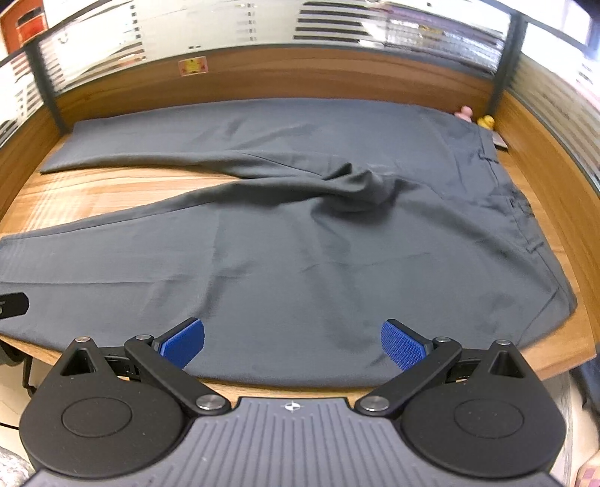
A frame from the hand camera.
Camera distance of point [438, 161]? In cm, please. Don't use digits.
forty-four centimetres

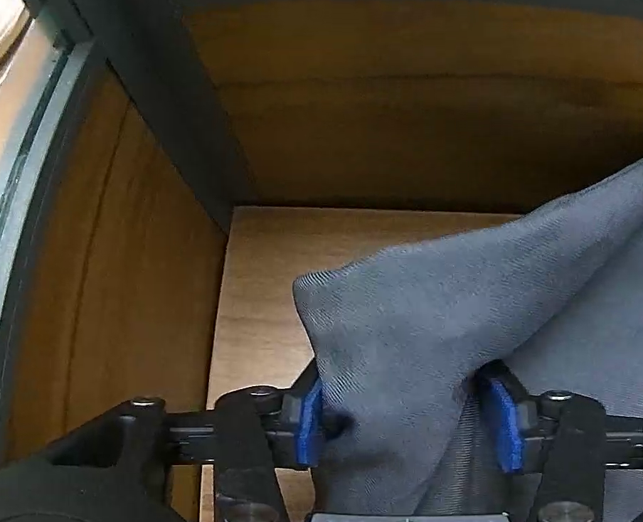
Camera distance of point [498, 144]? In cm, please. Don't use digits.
twenty centimetres

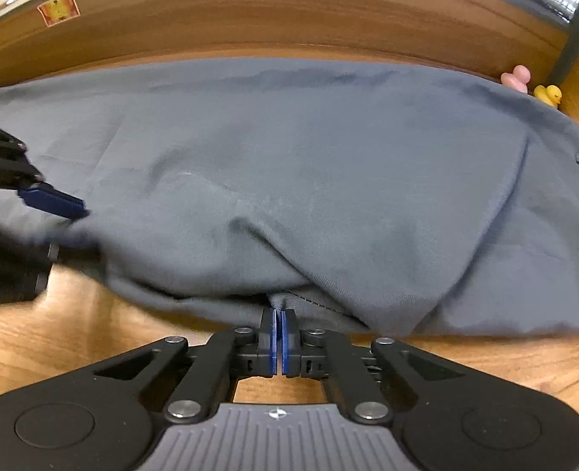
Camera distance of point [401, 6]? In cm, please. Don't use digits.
twenty-nine centimetres

